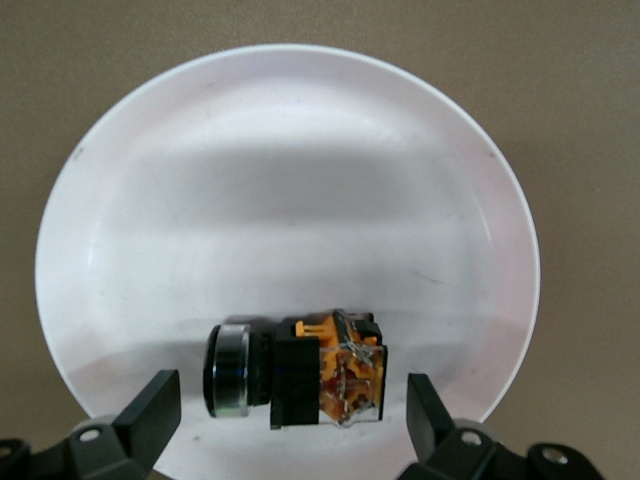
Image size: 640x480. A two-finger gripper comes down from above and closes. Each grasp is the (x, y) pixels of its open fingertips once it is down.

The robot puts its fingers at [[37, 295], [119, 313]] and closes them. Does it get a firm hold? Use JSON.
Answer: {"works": false, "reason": "off_balance"}

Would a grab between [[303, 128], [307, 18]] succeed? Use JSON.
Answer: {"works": true}

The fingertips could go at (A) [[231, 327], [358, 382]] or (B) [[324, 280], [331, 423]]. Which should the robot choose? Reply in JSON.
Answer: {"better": "B", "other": "too_narrow"}

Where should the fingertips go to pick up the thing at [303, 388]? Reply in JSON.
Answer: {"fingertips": [[192, 342], [396, 373]]}

